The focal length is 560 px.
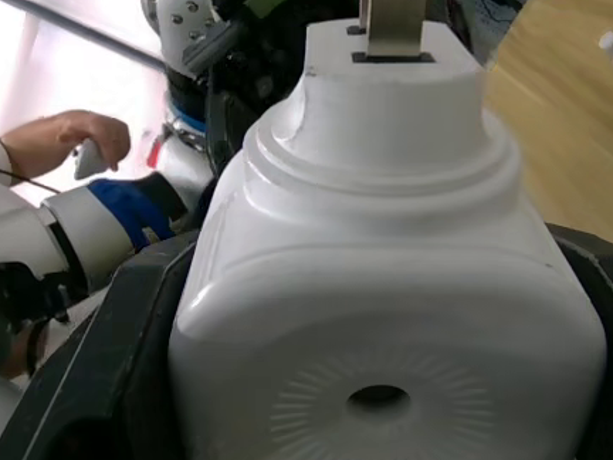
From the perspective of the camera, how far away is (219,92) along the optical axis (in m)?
0.181

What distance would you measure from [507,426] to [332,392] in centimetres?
2.4

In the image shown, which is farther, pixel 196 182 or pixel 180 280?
pixel 196 182

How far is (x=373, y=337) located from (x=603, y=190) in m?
0.401

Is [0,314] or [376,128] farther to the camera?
[0,314]

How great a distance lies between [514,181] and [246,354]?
1.56 inches

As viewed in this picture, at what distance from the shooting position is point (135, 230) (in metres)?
0.334

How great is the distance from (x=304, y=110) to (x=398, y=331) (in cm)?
2.9

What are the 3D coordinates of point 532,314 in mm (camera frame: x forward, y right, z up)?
(64, 26, -10)

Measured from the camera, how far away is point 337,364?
0.070 meters

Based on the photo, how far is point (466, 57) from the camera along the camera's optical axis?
2.76 inches

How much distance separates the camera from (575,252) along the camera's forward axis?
0.081 meters

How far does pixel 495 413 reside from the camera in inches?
2.91

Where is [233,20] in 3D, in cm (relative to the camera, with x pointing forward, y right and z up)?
(16.9, -2.3, 6.5)

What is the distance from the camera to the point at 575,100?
0.472m

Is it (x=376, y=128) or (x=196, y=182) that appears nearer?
(x=376, y=128)

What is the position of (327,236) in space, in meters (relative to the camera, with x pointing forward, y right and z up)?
(0.065, 0.002, -0.001)

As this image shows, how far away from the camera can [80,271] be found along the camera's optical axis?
0.320 meters

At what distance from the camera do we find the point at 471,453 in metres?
0.079

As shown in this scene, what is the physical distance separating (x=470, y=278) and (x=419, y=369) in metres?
0.015
